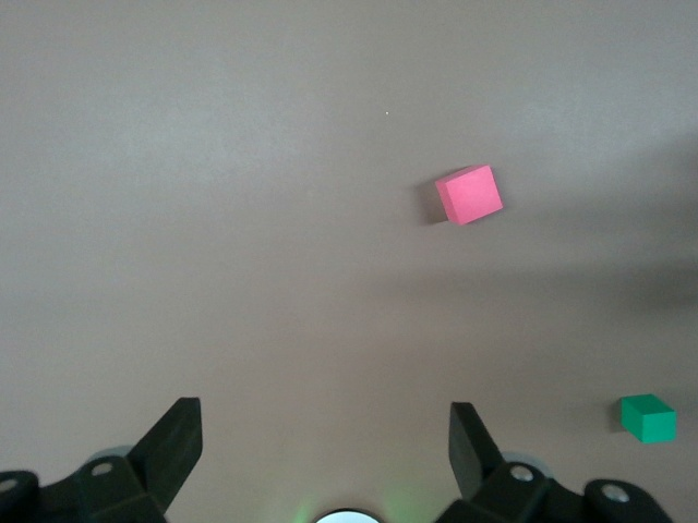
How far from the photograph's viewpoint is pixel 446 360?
64.9 centimetres

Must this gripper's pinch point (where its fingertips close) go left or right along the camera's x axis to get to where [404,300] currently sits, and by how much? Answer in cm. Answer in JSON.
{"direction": "right", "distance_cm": 8.7}

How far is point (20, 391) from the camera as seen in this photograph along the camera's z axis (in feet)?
2.131

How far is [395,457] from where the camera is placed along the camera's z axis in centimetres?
68.5

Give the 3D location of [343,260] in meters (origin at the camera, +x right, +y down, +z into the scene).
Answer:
(-0.014, -0.008, 0.613)

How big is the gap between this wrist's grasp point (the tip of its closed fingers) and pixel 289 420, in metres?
0.542

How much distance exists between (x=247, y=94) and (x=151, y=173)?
0.566ft

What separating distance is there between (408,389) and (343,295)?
183 millimetres

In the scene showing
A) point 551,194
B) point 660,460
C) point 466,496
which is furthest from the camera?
point 660,460

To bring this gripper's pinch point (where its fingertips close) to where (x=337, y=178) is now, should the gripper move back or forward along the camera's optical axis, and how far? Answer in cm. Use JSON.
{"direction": "forward", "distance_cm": 42.3}

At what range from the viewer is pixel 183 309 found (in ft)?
2.051

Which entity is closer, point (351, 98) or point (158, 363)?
point (351, 98)

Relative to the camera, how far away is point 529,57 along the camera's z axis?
0.557 meters

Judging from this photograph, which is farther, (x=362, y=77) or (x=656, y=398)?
(x=656, y=398)

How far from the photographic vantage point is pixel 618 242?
0.613m

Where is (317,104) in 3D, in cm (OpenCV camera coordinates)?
(-4.6, -21.8, 56.6)

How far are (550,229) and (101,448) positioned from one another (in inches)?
30.45

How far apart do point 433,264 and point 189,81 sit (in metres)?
0.417

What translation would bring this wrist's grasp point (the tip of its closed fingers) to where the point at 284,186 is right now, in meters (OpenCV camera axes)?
(-0.085, -0.173, 0.424)

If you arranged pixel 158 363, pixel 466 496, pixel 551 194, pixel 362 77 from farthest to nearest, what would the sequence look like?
pixel 158 363
pixel 551 194
pixel 362 77
pixel 466 496

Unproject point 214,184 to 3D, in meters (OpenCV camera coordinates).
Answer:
(-0.192, -0.113, 0.587)

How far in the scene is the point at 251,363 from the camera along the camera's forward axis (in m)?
0.645

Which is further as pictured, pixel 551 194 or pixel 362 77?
pixel 551 194

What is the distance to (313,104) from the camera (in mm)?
566

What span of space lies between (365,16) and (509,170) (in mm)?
281

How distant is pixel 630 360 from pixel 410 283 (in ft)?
1.216

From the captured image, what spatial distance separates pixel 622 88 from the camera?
1.860 feet
